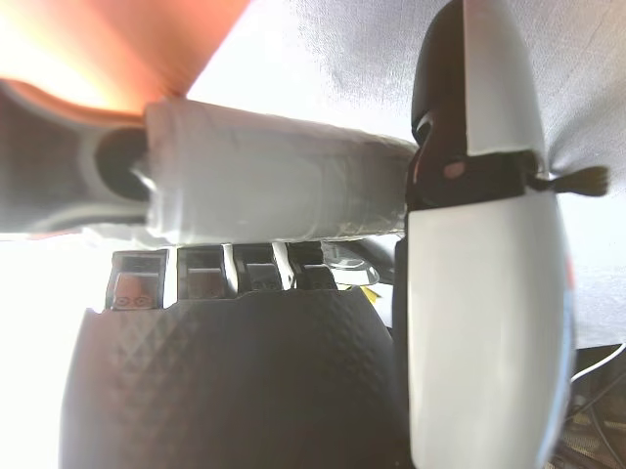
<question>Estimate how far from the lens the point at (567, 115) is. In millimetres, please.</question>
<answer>139 millimetres</answer>
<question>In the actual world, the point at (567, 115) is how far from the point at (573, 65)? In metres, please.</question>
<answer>0.025 metres</answer>
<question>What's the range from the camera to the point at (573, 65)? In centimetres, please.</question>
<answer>12.1 centimetres</answer>
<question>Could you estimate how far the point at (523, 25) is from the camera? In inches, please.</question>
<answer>4.5 inches</answer>
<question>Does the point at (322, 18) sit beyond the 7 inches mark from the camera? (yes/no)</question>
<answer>no</answer>
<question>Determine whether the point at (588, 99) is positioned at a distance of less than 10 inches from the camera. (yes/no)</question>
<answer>yes</answer>
